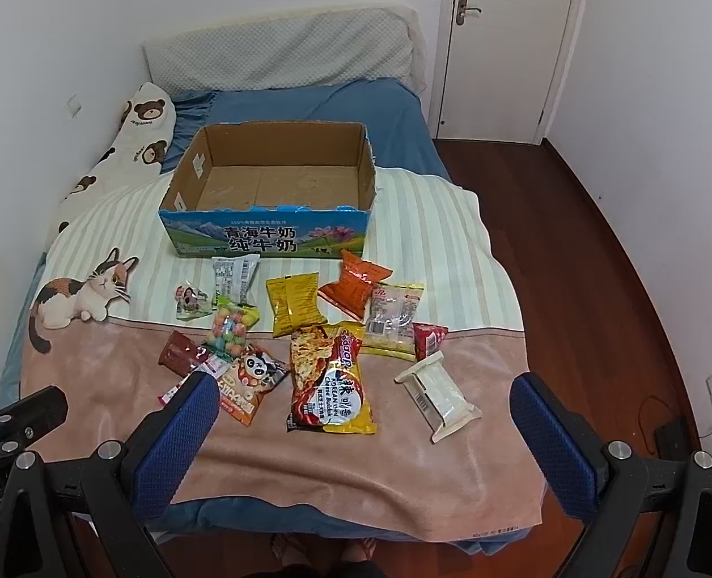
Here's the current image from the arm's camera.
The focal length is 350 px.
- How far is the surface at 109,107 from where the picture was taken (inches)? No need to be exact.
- roughly 45 in
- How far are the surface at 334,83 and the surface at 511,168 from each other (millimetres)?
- roughly 1144 mm
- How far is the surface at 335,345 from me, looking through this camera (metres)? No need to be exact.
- roughly 0.43 m
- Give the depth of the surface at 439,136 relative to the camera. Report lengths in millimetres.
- roughly 2013 mm
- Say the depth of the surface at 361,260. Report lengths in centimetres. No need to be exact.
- roughly 49 cm
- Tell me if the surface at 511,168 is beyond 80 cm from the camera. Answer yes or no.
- yes
